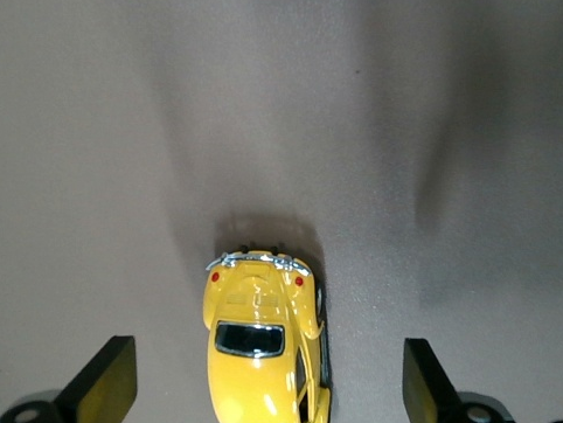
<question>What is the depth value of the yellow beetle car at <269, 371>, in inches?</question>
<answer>6.4 inches</answer>
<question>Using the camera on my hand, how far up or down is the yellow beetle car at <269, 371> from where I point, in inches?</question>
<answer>down 0.3 inches</answer>
